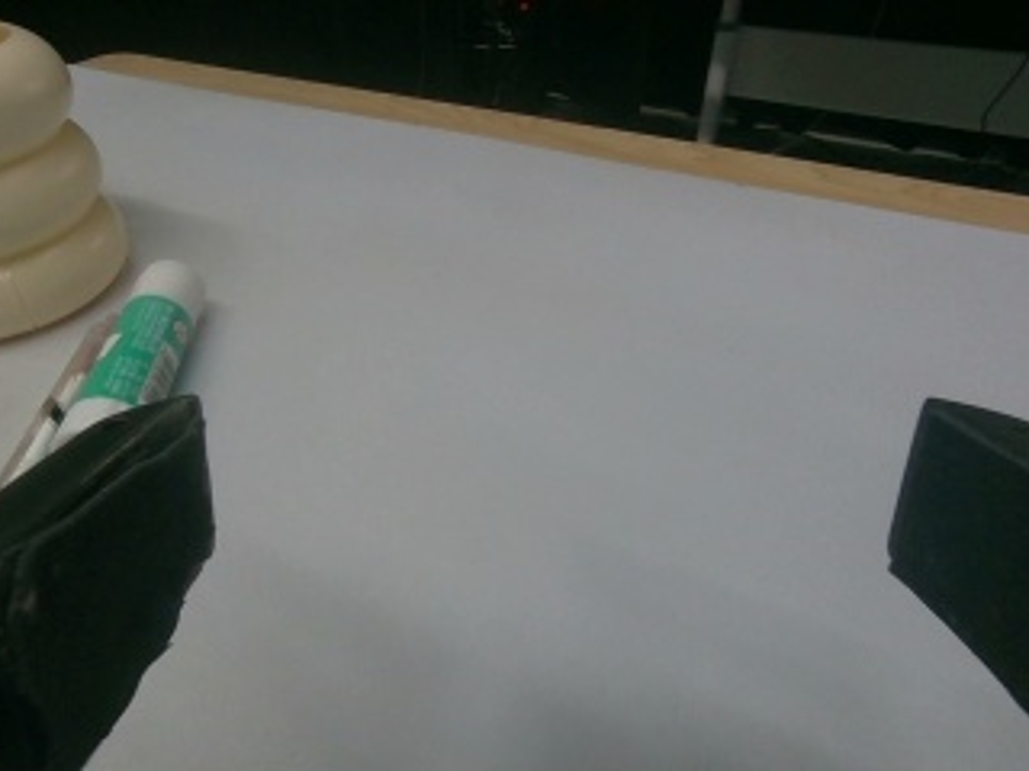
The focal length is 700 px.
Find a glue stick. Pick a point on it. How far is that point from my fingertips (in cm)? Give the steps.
Where the fingertips would meet: at (533, 425), depth ≈ 11.2 cm
Glue stick: at (136, 367), depth ≈ 22.6 cm
Ahead = object depth - fingertip depth = 22.6 - 11.2 = 11.4 cm
Right of the fingertips ≈ -12.0 cm
Down from the fingertips ≈ -1.2 cm
Total distance = √(ahead² + right² + down²) = √(11.4² + (-12.0)² + (-1.2)²) = 16.6 cm
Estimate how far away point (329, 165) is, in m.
0.399
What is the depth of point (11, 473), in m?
0.215
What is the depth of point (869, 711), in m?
0.162
